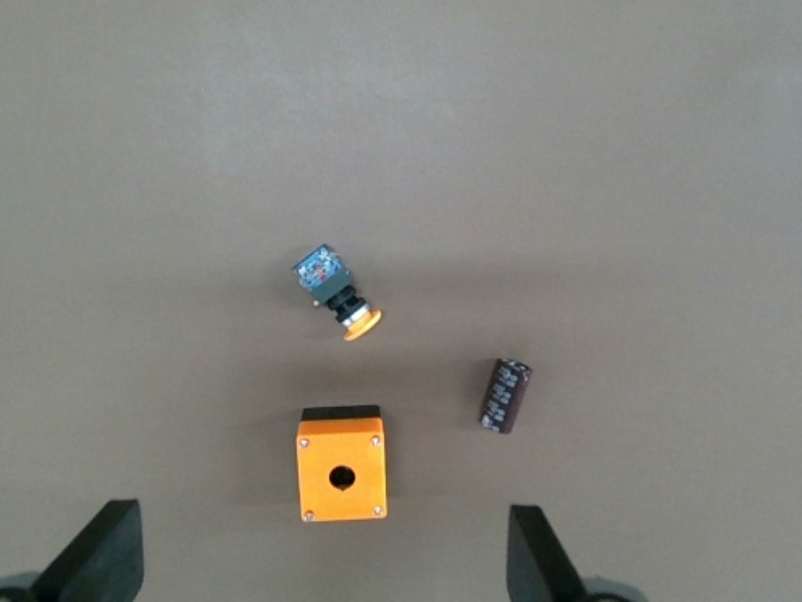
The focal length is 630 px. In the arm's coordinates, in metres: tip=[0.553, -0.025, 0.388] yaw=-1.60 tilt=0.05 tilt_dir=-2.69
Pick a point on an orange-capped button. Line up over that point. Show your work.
Orange-capped button: pixel (338, 296)
Going straight down, the gripper lands at: (344, 295)
Error right in the image ≈ -0.006 m
Error up in the image ≈ 0.000 m
Image right, in the arm's axes = (cos(yaw), sin(yaw)) = (cos(-1.60), sin(-1.60)) = (-0.029, -1.000)
Image up, in the arm's axes = (-sin(yaw), cos(yaw)) = (1.000, -0.029)
Move = error right * image right + error up * image up = -0.006 * (-0.029, -1.000) + 0.000 * (1.000, -0.029) = (0.000, 0.006) m
Target = tip + move = (0.553, -0.025) + (0.000, 0.006) = (0.553, -0.019) m
Length of the move = sqrt(0.000^2 + 0.006^2) = 0.006 m
Lined up to begin with (within 0.02 m)? 0.006 < 0.02, so yes
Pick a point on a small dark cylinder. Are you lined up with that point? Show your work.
Small dark cylinder: pixel (505, 396)
Going straight down, the gripper lands at: (344, 295)
Error right in the image ≈ 0.138 m
Error up in the image ≈ -0.092 m
Image right, in the arm's axes = (cos(yaw), sin(yaw)) = (cos(-1.60), sin(-1.60)) = (-0.029, -1.000)
Image up, in the arm's axes = (-sin(yaw), cos(yaw)) = (1.000, -0.029)
Move = error right * image right + error up * image up = 0.138 * (-0.029, -1.000) + (-0.092) * (1.000, -0.029) = (-0.096, -0.135) m
Target = tip + move = (0.553, -0.025) + (-0.096, -0.135) = (0.457, -0.160) m
Length of the move = sqrt((-0.096)^2 + (-0.135)^2) = 0.166 m
Lined up (within 0.02 m)? 0.166 >= 0.02, so no
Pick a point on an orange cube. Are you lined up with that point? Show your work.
Orange cube: pixel (339, 468)
Going straight down, the gripper lands at: (344, 295)
Error right in the image ≈ -0.008 m
Error up in the image ≈ -0.148 m
Image right, in the arm's axes = (cos(yaw), sin(yaw)) = (cos(-1.60), sin(-1.60)) = (-0.029, -1.000)
Image up, in the arm's axes = (-sin(yaw), cos(yaw)) = (1.000, -0.029)
Move = error right * image right + error up * image up = -0.008 * (-0.029, -1.000) + (-0.148) * (1.000, -0.029) = (-0.148, 0.012) m
Target = tip + move = (0.553, -0.025) + (-0.148, 0.012) = (0.405, -0.013) m
Length of the move = sqrt((-0.148)^2 + 0.012^2) = 0.148 m
Lined up (within 0.02 m)? 0.148 >= 0.02, so no
